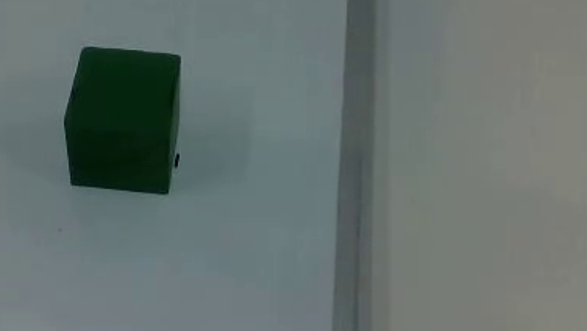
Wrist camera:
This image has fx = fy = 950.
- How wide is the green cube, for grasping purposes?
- Looks like 51 mm.
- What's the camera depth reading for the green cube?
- Close to 430 mm.
